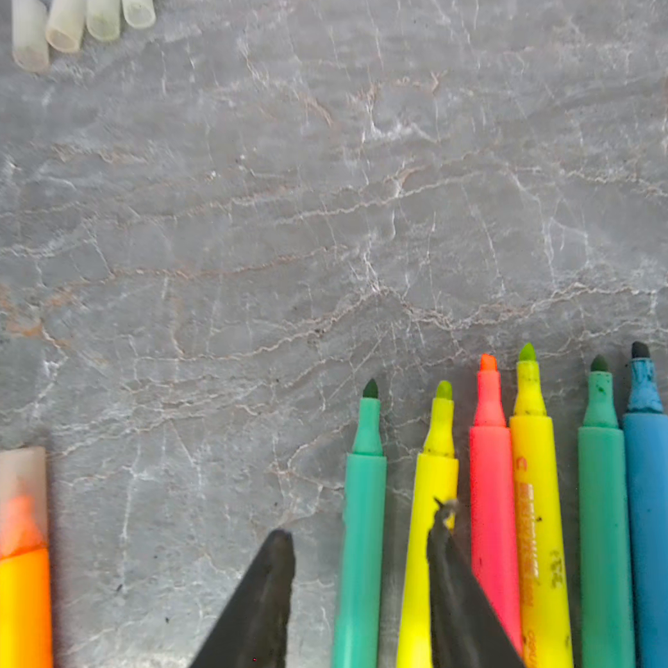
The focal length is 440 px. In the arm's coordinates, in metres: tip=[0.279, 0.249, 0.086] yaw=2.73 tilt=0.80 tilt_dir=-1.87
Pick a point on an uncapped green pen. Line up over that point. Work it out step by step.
Uncapped green pen: at (360, 578)
Going straight down, the gripper lands at: (370, 522)
Offset right in the picture ≈ -0.004 m
Offset up in the picture ≈ -0.016 m
Picture right, in the arm's axes = (cos(yaw), sin(yaw)) = (cos(2.73), sin(2.73)) = (-0.916, 0.400)
Picture up, in the arm's axes = (-sin(yaw), cos(yaw)) = (-0.400, -0.916)
Move = offset right × picture right + offset up × picture up = -0.004 × (-0.916, 0.400) + (-0.016) × (-0.400, -0.916) = (0.010, 0.013) m
Goal = tip + move = (0.279, 0.249) + (0.010, 0.013) = (0.289, 0.262) m
Distance to move = √(0.010² + 0.013²) = 0.016 m
Already lined up (within 0.02 m)? 0.016 < 0.02, so yes
